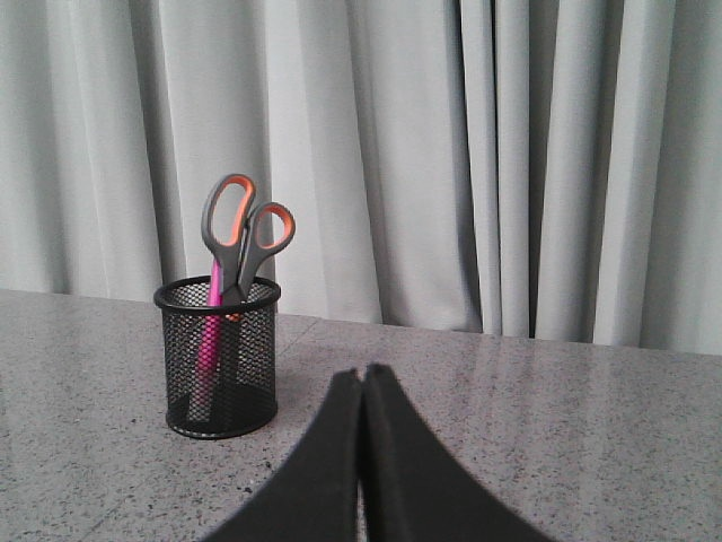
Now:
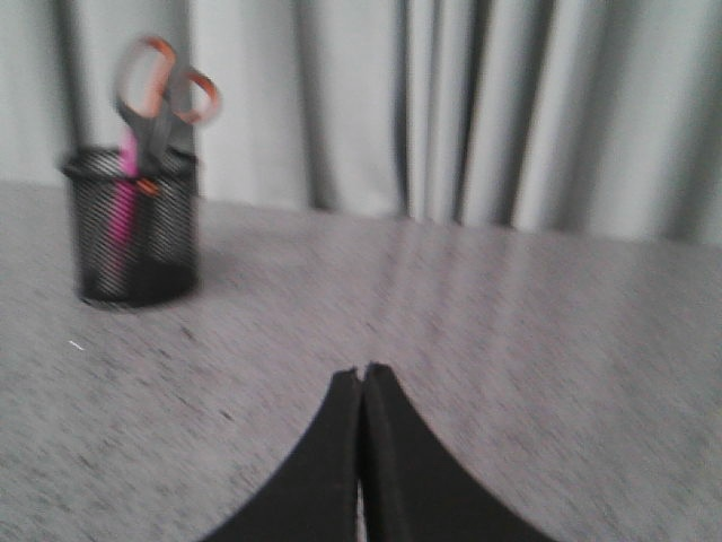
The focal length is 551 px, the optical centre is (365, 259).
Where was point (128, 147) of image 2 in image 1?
[214, 277]
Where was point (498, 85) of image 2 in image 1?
[561, 198]
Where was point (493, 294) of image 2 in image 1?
[578, 415]
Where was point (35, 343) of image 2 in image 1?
[128, 476]
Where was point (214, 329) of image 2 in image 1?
hidden
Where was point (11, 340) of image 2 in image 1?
[106, 473]
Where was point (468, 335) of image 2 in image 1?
[556, 465]
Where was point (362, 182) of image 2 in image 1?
[431, 294]
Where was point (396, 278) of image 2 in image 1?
[473, 398]
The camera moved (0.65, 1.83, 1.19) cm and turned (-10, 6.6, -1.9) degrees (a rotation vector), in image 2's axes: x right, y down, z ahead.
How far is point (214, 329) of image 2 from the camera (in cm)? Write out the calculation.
Same point in image 1: hidden, so can't triangulate
Estimated depth ≈ 36.1 cm
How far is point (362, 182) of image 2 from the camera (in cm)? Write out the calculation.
Same point in image 1: (431, 294)
Lens distortion: small
With the camera's turn undone = (431, 294) rotated by (10, -6.6, 1.9) degrees = (368, 199)
Parallax in y = 199 - 182 = 17 px
Pixels from centre = 199 - 259 = -60 px
Depth = (focal length · move down - pixels from centre · move ahead) / parallax = (551 · 1.83 - (-60) · 1.19) / 17 = (1008.33 - (-71.4)) / 17 = 1079.73 / 17 = 63.5 cm
